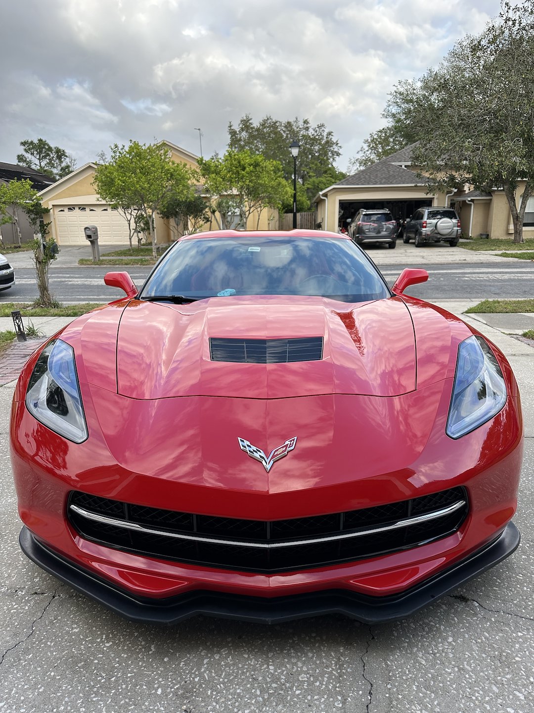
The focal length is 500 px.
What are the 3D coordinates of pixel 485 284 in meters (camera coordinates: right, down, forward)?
(5.01, -1.65, 11.55)

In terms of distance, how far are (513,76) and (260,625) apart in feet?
81.4

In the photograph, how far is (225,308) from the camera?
2.40m

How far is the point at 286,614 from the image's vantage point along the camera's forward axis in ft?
4.80

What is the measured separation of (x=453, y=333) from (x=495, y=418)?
523 millimetres

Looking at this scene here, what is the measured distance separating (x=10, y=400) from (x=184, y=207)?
23032 millimetres

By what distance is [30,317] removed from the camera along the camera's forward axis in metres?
7.73

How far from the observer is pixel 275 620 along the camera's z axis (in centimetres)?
145

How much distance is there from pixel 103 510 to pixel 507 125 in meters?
25.0

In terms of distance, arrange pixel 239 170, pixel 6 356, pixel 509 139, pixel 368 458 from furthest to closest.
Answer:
pixel 239 170 > pixel 509 139 > pixel 6 356 > pixel 368 458

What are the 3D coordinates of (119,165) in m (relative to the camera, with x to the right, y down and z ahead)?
(-6.51, -8.43, 22.20)

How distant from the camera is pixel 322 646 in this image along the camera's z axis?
1639mm

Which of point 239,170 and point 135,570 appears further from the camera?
point 239,170

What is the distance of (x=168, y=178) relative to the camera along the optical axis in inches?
898

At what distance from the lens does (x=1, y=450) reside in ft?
10.5

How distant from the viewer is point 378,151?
51688mm

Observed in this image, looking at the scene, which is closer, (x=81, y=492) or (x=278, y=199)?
(x=81, y=492)

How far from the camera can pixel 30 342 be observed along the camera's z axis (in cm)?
612

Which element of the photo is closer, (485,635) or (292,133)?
(485,635)

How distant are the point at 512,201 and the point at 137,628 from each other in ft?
84.1

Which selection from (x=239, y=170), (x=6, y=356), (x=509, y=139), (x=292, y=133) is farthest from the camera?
(x=292, y=133)

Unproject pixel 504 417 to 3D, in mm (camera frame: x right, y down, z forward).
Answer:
(844, 215, 1788)

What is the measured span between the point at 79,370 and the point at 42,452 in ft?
1.19
